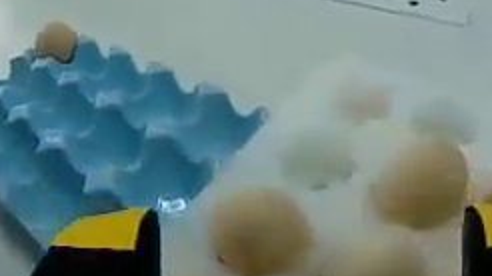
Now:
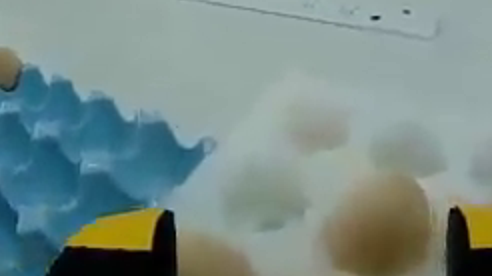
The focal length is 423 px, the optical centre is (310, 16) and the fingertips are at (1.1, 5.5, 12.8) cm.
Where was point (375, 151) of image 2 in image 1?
[415, 122]
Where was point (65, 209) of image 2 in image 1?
[130, 169]
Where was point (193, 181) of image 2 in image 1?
[251, 146]
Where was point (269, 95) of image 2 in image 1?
[315, 72]
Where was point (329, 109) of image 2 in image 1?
[371, 85]
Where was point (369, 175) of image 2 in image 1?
[410, 143]
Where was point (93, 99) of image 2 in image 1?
[152, 70]
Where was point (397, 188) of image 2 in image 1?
[435, 155]
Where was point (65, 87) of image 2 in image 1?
[123, 59]
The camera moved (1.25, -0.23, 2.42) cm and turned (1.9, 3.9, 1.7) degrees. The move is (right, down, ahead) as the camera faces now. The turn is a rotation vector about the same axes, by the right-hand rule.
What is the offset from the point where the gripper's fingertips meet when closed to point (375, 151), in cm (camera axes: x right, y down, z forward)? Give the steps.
In image 1: (415, 122)
Lens distortion: small
With the camera's turn undone = (415, 122) rotated by (-1.9, -3.9, -1.7) degrees = (389, 133)
Disparity in y = 133 - 151 = -18 px
Pixels from centre = 133 - 16 = 117 px
Depth = (focal length × move down - pixels from centre × move ahead) / disparity = (423 × (-0.23) - 117 × 2.42) / (-18) = (-97.29 - 283.14) / (-18) = -380.43 / (-18) = 21.1 cm
Right of the camera ≈ 3.4 cm
Down from the camera ≈ 7.0 cm
From the fingertips = (right, down, depth) - fingertips = (3.4, 7.0, 21.1) - (1.1, 5.5, 12.8) = (2.3, 1.5, 8.3) cm
If I closed now, would that point be between the fingertips? no
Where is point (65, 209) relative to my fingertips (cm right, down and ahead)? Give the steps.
In image 1: (130, 169)
Lens distortion: too large to triangulate
Depth ≈ 17.0 cm
Right of the camera ≈ -12.3 cm
Down from the camera ≈ 9.7 cm
From the fingertips = (right, down, depth) - fingertips = (-12.3, 9.7, 17.0) - (1.1, 5.5, 12.8) = (-13.4, 4.2, 4.2) cm
If I closed now, would that point be between the fingertips? no
